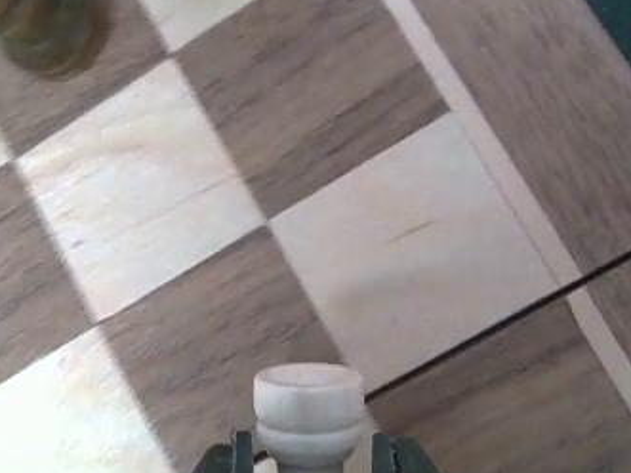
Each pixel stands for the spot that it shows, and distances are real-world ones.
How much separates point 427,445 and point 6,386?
2.56 inches

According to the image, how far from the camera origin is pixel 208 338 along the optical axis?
11.0 centimetres

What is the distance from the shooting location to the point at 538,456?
0.102 metres

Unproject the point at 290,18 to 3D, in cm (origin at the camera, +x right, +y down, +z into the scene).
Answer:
(-0.4, -3.2, 11.0)

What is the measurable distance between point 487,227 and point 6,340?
75 millimetres

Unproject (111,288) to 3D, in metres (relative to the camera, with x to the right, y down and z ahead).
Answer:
(-0.031, 0.008, 0.113)

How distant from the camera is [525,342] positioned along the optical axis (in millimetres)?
102

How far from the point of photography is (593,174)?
10.2 centimetres

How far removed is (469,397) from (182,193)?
0.166ft

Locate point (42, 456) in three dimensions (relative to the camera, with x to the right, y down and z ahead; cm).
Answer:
(-4.2, 3.4, 11.4)

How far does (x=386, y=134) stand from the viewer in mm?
107

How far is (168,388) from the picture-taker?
111 millimetres

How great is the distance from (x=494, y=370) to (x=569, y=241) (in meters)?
0.020

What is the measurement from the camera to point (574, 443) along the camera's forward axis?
0.101 metres

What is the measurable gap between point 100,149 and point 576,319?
7.4 cm

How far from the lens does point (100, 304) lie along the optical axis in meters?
0.113

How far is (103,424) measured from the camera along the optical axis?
112mm
